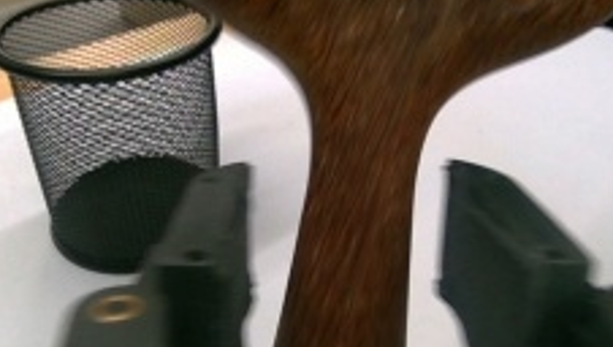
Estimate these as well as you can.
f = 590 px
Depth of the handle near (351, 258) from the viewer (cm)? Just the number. 9.2
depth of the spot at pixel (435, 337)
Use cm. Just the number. 23.0
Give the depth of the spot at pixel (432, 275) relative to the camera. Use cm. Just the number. 25.9
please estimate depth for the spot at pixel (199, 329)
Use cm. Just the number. 7.5
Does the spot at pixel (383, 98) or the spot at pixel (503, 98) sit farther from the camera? spot at pixel (503, 98)
